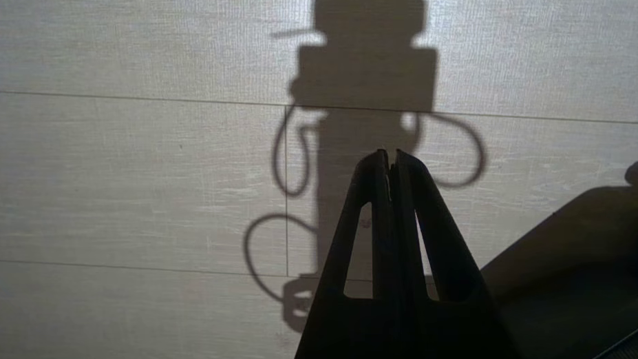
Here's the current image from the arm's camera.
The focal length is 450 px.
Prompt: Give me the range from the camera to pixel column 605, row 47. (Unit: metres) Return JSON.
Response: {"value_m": 0.396}

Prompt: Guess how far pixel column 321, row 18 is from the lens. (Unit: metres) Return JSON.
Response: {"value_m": 0.409}

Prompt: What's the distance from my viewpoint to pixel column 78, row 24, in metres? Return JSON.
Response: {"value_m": 0.432}

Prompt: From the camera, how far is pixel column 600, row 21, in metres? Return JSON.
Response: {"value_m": 0.388}

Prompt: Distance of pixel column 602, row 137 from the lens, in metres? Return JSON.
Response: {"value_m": 0.426}

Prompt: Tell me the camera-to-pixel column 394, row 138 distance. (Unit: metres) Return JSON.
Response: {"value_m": 0.444}

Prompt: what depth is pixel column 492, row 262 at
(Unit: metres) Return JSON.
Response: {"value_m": 0.487}

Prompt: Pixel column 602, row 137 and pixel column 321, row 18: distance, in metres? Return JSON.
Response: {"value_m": 0.301}

